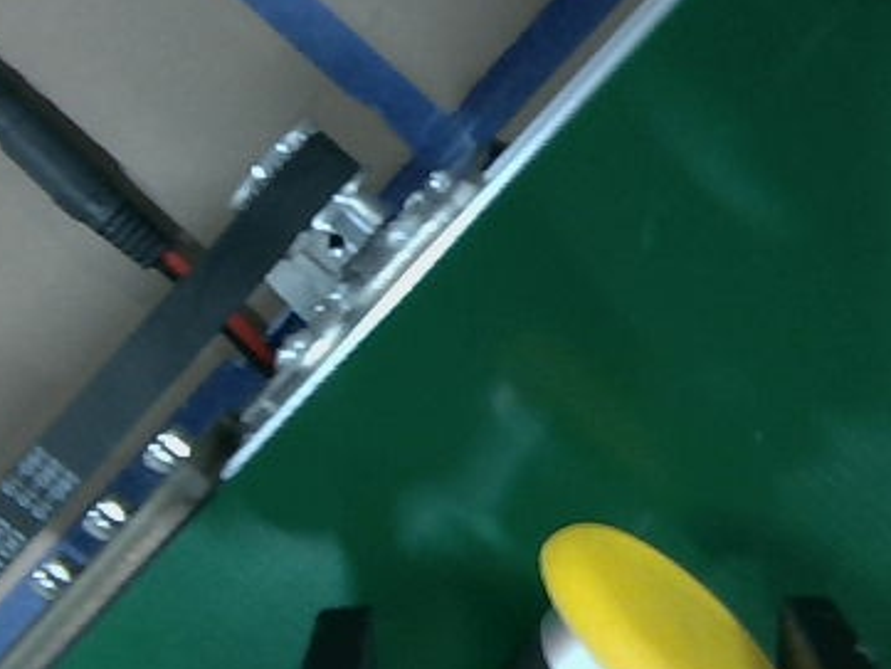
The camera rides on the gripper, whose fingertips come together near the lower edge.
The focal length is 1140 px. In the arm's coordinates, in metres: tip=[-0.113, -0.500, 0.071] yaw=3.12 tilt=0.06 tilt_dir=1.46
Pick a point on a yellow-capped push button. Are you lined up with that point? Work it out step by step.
Yellow-capped push button: at (660, 633)
Going straight down, the gripper lands at: (572, 664)
Offset right in the picture ≈ 0.010 m
Offset up in the picture ≈ 0.015 m
Picture right, in the arm's axes = (cos(yaw), sin(yaw)) = (cos(3.12), sin(3.12)) = (-1.000, 0.022)
Picture up, in the arm's axes = (-sin(yaw), cos(yaw)) = (-0.022, -1.000)
Move = offset right × picture right + offset up × picture up = 0.010 × (-1.000, 0.022) + 0.015 × (-0.022, -1.000) = (-0.010, -0.015) m
Target = tip + move = (-0.113, -0.500) + (-0.010, -0.015) = (-0.123, -0.515) m
Length of the move = √((-0.010)² + (-0.015)²) = 0.018 m
Lined up (within 0.02 m)? 0.018 < 0.02, so yes
